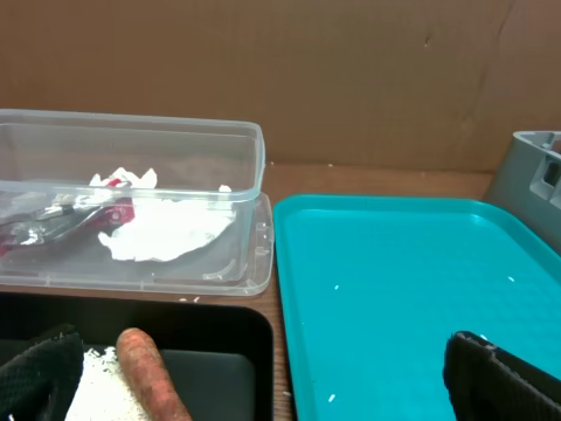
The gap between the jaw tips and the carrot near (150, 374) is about 180 mm.
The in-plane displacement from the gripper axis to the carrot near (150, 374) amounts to 74 mm left and 129 mm down.
